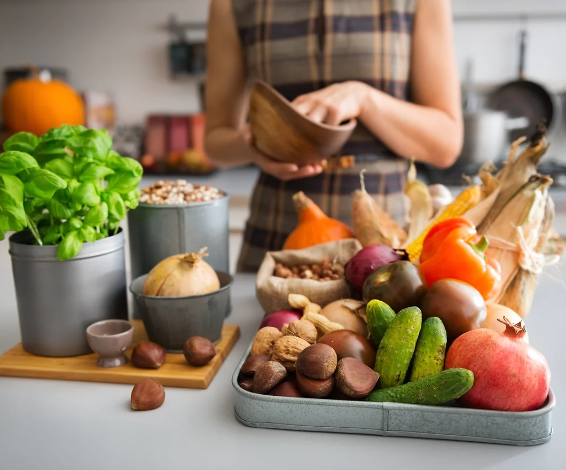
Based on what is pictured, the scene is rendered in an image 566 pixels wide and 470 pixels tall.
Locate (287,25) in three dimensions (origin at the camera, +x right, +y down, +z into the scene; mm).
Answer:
(10, -448, 1196)

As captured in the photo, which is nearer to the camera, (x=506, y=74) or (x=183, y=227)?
(x=183, y=227)

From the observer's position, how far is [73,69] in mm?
2783

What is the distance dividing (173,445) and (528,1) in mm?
2535

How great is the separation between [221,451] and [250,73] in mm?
1032

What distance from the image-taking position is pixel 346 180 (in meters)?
1.21

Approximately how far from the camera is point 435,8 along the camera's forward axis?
1140mm

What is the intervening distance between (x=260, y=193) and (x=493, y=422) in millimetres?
890

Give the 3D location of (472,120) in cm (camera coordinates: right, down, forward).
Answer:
(71, -43, 211)

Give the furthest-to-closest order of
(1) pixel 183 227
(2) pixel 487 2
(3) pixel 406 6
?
(2) pixel 487 2 → (3) pixel 406 6 → (1) pixel 183 227

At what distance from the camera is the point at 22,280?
2.15ft

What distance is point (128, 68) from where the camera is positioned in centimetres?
273

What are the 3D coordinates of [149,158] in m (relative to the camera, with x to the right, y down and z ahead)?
(-0.62, -0.35, 2.58)

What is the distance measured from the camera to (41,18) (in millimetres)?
2752

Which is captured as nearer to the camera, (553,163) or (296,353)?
(296,353)

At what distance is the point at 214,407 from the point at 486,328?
29 centimetres

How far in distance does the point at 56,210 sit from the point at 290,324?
292mm

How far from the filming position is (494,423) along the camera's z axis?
480mm

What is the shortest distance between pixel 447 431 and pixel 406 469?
0.06 metres

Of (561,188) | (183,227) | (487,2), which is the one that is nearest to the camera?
(183,227)

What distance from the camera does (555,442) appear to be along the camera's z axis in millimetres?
495

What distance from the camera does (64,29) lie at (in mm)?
2746

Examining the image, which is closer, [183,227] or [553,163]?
[183,227]
